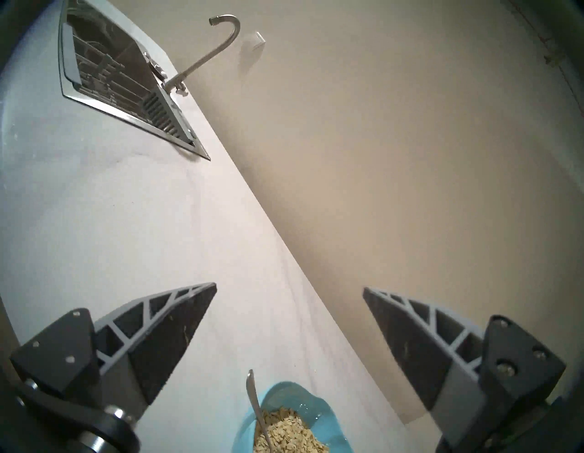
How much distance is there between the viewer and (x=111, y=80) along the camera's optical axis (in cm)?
42.4

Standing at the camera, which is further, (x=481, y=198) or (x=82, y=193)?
(x=481, y=198)

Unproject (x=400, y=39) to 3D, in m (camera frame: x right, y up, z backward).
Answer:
(0.510, 0.860, -0.868)

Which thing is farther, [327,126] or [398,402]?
[398,402]

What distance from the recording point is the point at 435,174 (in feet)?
3.058

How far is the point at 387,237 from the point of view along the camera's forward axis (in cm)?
99.0

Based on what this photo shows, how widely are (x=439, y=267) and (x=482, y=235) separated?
0.263 m

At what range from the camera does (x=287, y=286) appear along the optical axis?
62.3 cm

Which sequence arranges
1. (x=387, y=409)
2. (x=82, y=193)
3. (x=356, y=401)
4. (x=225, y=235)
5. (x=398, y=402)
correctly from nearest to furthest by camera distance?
1. (x=82, y=193)
2. (x=225, y=235)
3. (x=356, y=401)
4. (x=387, y=409)
5. (x=398, y=402)

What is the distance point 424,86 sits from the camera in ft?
2.909

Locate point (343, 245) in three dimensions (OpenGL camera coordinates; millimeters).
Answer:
(248, -91, -1015)

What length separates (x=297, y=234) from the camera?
103.1cm

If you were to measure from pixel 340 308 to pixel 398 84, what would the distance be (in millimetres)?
1066

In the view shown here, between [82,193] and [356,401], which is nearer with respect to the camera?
[82,193]

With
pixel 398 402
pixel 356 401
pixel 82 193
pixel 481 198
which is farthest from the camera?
pixel 398 402

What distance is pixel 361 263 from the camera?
1016mm

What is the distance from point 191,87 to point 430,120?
113.7 cm

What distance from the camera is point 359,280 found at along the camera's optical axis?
1.024 meters

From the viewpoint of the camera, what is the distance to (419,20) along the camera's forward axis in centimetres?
83.6

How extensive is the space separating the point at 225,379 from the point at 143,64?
0.834m

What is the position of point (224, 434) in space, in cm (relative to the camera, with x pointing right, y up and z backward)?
(-6.2, -19.9, -17.7)

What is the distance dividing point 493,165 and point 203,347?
130.8 cm

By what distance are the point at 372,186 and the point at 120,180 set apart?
93.0cm
